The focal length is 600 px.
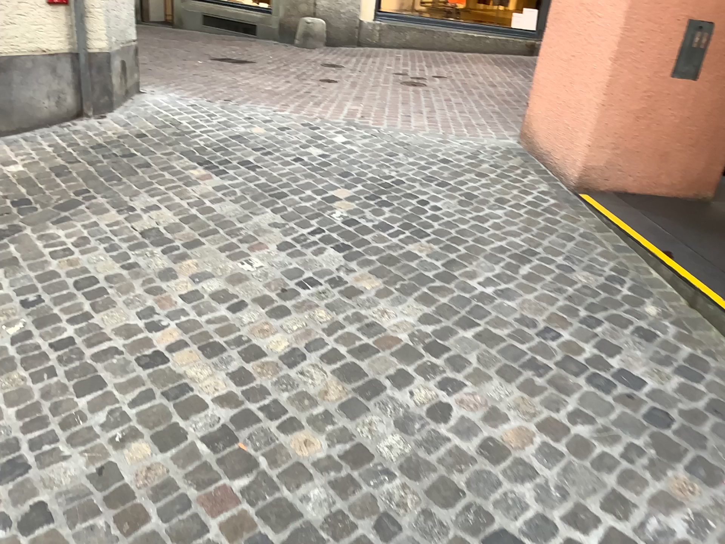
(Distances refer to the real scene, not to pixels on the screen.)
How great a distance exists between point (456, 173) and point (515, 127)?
4.34ft

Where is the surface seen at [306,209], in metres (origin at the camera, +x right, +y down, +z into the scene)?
(-0.28, -0.35, 3.32)

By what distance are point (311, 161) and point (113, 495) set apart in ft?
8.87

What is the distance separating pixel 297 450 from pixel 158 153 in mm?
2813

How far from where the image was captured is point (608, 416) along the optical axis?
2.01 metres

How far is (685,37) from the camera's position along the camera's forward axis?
10.7 feet

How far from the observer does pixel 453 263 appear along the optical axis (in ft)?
9.36

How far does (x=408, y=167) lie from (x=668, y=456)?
8.37 feet

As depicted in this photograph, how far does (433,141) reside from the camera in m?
4.47

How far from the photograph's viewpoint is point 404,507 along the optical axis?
168 centimetres

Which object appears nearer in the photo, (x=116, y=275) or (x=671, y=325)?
(x=671, y=325)

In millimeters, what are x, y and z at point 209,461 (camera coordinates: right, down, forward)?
(-439, 566, 1795)

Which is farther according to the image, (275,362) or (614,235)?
(614,235)

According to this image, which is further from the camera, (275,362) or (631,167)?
(631,167)

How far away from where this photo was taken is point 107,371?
213 cm

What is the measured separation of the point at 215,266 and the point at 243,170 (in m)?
1.21

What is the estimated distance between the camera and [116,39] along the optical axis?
14.3 ft

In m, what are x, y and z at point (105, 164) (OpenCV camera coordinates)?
(-1.61, -0.69, 3.83)

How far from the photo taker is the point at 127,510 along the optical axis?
1641 millimetres

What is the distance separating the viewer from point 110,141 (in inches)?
164

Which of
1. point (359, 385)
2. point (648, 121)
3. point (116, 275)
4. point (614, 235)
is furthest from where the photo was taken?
point (648, 121)

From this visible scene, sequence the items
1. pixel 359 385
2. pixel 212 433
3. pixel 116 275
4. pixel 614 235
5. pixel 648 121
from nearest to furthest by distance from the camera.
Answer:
pixel 212 433, pixel 359 385, pixel 116 275, pixel 614 235, pixel 648 121

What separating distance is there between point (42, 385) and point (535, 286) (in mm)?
2016
